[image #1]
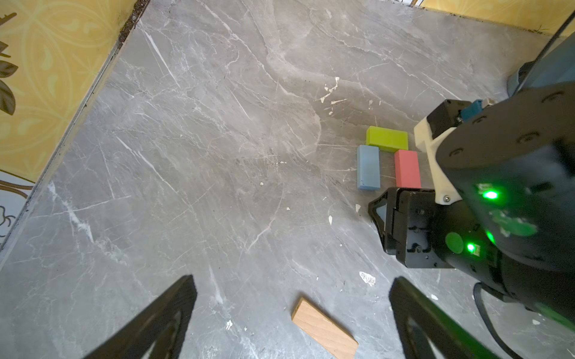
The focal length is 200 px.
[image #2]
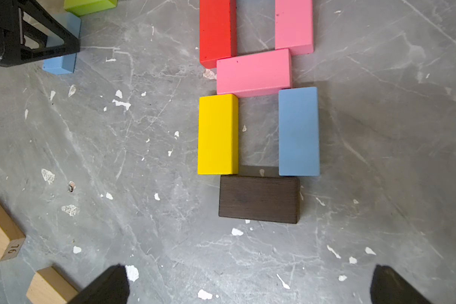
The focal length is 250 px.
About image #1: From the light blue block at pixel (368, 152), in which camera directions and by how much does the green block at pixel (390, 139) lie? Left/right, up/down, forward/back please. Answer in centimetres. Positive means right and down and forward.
[+3.7, -1.9, +1.0]

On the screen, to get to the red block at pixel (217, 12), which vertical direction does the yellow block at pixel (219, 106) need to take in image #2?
up

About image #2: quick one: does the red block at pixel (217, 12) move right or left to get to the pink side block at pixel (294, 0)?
right

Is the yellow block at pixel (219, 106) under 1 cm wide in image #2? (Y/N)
N.

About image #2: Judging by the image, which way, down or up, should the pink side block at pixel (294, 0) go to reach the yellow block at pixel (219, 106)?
down

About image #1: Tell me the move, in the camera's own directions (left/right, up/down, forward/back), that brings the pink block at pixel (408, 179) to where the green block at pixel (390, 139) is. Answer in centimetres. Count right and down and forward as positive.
[-1.6, -5.5, +1.9]

